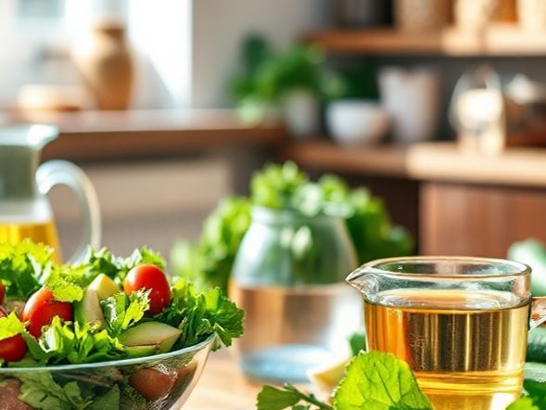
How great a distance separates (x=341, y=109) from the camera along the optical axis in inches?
136

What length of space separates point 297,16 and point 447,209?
2.56ft

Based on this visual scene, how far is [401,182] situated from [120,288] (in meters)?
2.49

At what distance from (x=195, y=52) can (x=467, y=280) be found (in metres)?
2.51

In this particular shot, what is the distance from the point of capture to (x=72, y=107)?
3.09 meters

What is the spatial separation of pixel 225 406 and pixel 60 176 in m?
0.36

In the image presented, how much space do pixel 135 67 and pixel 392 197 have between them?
0.73 m

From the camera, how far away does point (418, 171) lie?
10.7 feet

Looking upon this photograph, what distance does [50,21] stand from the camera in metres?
3.45

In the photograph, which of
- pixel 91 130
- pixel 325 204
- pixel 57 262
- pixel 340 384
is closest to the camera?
pixel 340 384

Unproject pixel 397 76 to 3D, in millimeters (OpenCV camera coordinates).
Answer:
(307, -318, 3492)

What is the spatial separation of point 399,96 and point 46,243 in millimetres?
2201

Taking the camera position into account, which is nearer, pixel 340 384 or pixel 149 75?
pixel 340 384

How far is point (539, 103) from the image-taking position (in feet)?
10.5

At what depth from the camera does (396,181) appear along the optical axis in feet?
11.6

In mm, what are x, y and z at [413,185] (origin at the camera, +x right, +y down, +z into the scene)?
(355, -48, 3555)

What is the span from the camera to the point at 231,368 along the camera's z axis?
4.82 ft

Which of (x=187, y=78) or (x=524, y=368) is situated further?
(x=187, y=78)

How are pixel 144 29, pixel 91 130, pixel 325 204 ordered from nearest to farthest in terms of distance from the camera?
pixel 325 204
pixel 91 130
pixel 144 29

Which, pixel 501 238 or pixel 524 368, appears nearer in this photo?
pixel 524 368

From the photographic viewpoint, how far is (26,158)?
54.6 inches

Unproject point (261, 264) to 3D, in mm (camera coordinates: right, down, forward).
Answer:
(-11, 57, 1342)

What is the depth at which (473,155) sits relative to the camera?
318cm
